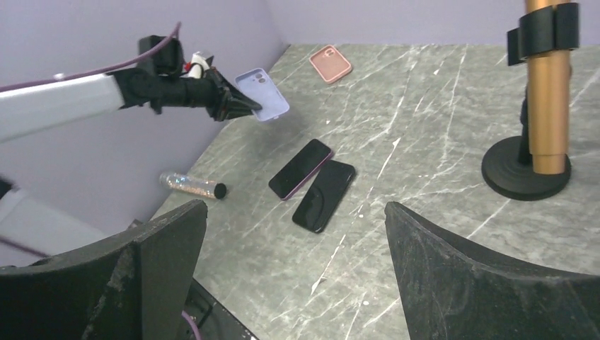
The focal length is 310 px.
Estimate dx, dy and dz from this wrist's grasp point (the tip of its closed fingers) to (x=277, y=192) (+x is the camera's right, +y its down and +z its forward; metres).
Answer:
(-0.052, 0.030, 0.488)

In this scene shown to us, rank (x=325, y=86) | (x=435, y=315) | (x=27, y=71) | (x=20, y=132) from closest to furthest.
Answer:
1. (x=435, y=315)
2. (x=20, y=132)
3. (x=27, y=71)
4. (x=325, y=86)

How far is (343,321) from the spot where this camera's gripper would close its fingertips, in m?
0.37

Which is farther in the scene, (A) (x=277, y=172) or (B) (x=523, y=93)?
(A) (x=277, y=172)

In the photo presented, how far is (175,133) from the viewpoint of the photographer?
0.82 meters

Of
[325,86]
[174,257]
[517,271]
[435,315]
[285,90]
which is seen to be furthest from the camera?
[285,90]

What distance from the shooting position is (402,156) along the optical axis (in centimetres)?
56.4

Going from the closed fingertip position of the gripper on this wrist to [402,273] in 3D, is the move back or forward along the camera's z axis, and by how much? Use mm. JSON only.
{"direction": "back", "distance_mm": 29}

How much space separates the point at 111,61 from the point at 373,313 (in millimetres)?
729

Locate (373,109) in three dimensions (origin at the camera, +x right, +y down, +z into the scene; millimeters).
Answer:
(146, -128, 665)

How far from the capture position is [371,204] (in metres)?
0.54

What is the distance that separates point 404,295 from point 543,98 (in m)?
0.29

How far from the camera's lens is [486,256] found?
0.08 meters

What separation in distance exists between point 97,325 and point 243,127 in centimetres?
78.7

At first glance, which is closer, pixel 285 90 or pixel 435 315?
pixel 435 315

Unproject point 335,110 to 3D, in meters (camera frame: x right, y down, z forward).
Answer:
(0.069, -0.134, 0.716)

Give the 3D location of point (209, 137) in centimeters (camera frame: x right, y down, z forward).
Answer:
(-28.1, -9.2, 90.0)

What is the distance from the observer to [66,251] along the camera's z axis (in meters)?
0.42

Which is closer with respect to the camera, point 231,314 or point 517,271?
point 517,271

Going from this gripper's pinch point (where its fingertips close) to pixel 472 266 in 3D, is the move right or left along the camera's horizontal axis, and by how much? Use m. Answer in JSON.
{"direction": "right", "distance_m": 0.045}

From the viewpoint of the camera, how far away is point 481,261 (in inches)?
2.96

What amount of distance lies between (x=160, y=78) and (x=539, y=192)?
611mm

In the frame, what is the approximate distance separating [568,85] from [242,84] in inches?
23.28

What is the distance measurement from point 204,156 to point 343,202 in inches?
17.67

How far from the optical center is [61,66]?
0.62m

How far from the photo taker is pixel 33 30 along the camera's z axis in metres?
0.57

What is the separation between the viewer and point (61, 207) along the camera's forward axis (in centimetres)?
67.2
